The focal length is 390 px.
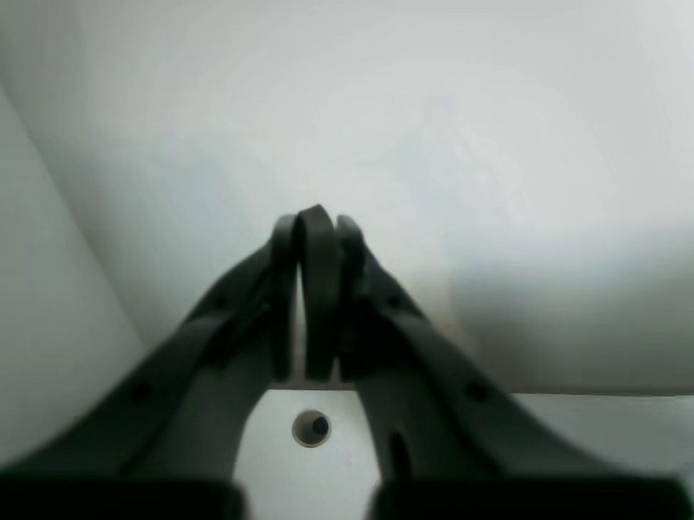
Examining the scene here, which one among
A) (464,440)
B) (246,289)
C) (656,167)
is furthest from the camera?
(656,167)

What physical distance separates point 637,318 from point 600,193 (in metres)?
0.214

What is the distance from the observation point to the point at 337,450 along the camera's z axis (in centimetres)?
61.8

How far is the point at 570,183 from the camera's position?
53.3 cm

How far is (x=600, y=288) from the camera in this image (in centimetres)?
59.6

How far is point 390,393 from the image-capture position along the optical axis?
0.081m

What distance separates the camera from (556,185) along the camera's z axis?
1.757ft

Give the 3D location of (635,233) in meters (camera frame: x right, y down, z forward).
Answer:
(0.382, -0.035, 0.555)

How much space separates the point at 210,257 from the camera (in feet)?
2.106

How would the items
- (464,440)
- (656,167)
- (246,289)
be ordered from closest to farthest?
(464,440), (246,289), (656,167)

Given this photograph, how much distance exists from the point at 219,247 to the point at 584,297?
1.843ft

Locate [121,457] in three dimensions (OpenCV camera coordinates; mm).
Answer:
(-30, 26, 49)

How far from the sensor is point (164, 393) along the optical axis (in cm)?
5.9

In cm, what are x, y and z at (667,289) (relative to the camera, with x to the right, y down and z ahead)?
(44.8, 4.2, 58.7)

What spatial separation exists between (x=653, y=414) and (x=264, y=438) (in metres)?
0.598

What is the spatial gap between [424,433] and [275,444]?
64.6 centimetres

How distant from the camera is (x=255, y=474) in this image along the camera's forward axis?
597 millimetres

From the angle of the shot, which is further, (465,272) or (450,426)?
(465,272)

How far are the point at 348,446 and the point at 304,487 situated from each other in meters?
0.090

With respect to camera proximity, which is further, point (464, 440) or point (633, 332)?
point (633, 332)

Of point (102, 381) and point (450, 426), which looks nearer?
point (450, 426)

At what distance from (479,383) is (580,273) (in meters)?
0.607

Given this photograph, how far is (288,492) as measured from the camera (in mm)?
569
